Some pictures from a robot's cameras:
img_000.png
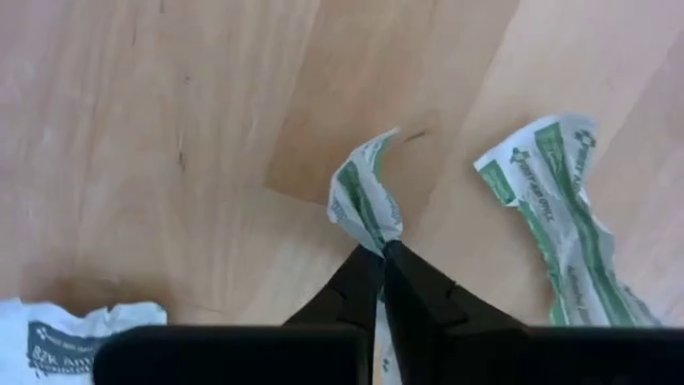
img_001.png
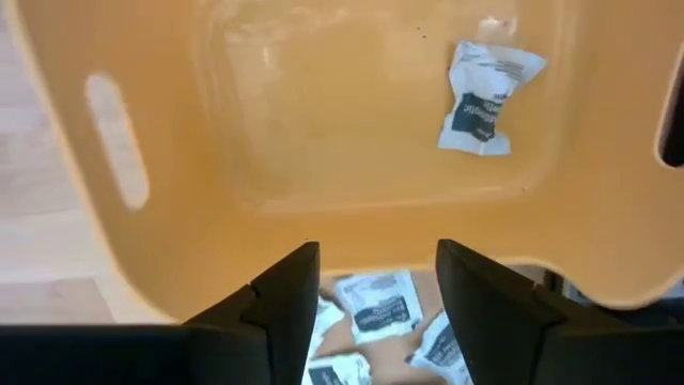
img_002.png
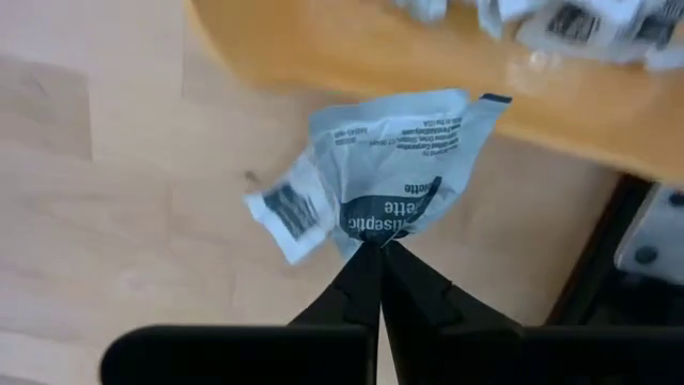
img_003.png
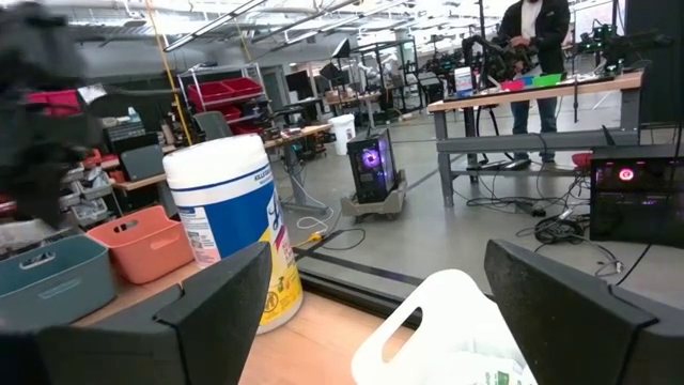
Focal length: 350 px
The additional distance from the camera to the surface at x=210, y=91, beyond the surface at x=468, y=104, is 148.3 centimetres.
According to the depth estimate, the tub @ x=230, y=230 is 33.2 centimetres from the camera.
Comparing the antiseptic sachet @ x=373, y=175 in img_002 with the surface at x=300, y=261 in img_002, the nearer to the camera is the antiseptic sachet @ x=373, y=175 in img_002.
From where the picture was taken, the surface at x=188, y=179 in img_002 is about 19.9 centimetres away.
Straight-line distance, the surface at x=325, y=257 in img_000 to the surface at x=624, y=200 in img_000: 9.3 centimetres.
